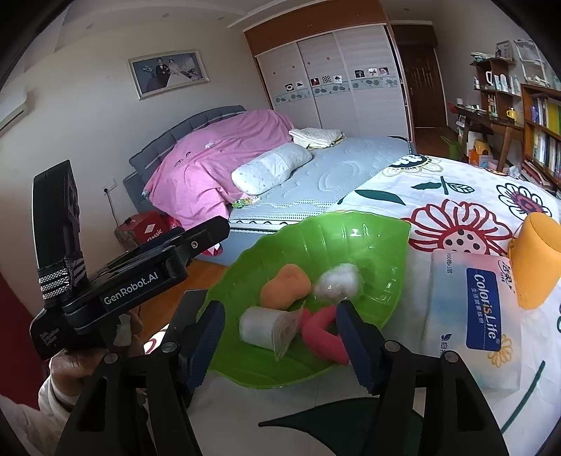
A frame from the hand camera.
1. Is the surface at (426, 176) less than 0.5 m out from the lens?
yes
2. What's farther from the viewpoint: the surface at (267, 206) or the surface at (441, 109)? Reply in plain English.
In terms of distance to the camera, between the surface at (267, 206) and the surface at (441, 109) the larger belongs to the surface at (441, 109).
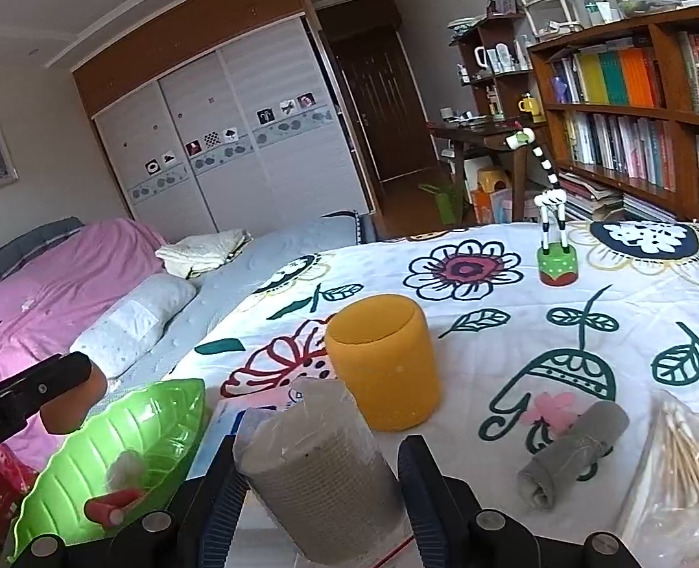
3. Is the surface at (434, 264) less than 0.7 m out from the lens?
yes
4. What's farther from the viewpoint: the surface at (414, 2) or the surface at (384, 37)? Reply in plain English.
In terms of distance to the camera, between the surface at (414, 2) and the surface at (384, 37) the larger belongs to the surface at (384, 37).
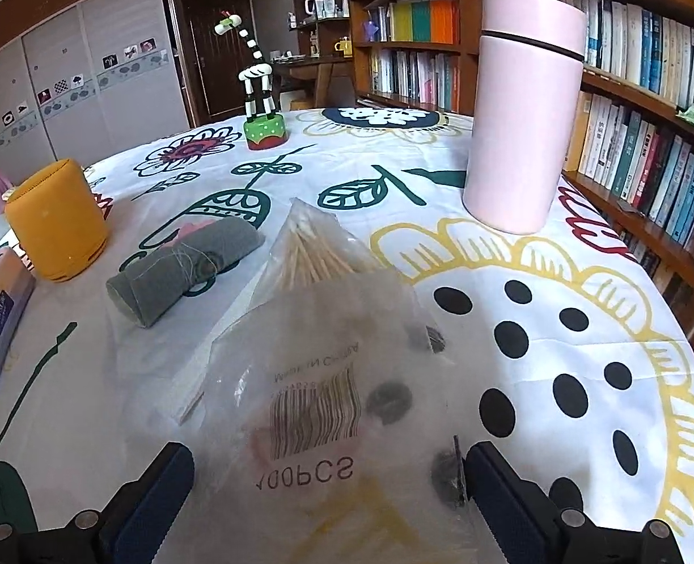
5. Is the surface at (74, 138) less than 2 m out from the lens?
no
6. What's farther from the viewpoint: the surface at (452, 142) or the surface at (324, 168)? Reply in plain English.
In terms of distance to the camera, between the surface at (452, 142) and the surface at (324, 168) the larger belongs to the surface at (452, 142).
